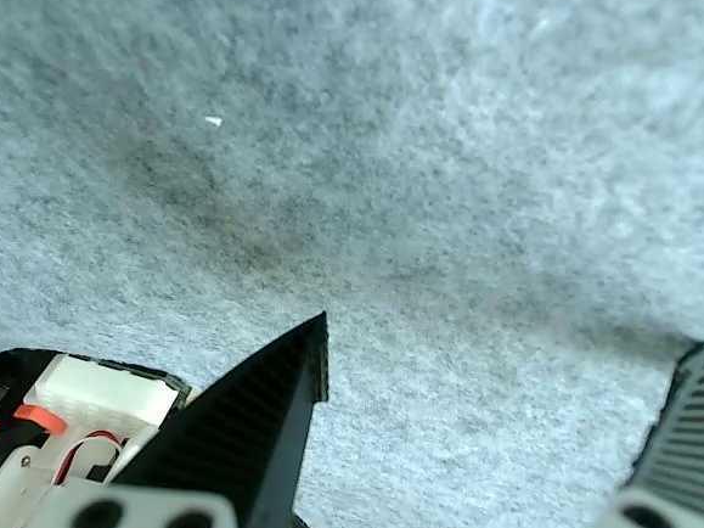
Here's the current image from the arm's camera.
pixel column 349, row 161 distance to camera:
3.9 inches
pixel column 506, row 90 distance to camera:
3.1 inches
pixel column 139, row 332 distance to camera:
7.6 inches
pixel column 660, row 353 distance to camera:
4.5 inches
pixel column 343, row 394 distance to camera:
7.1 inches
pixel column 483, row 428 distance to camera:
6.5 inches
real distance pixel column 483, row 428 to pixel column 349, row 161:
4.1 inches
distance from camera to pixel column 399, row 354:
5.8 inches
